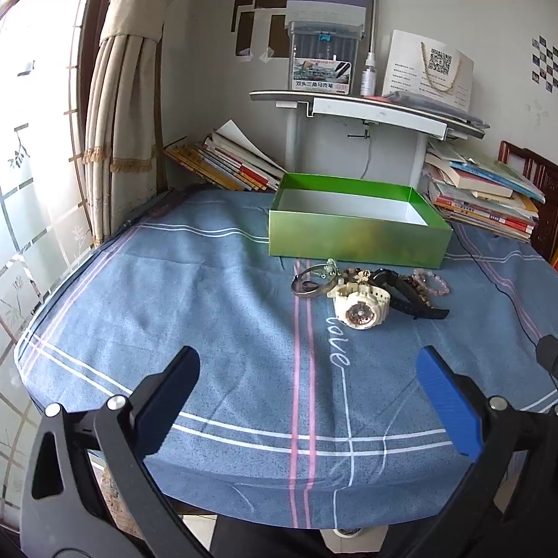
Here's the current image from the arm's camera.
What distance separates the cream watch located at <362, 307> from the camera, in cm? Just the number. 27
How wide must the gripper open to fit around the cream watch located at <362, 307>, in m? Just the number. 0.06
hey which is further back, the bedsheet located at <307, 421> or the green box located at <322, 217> green box
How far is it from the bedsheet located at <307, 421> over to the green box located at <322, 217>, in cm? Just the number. 25
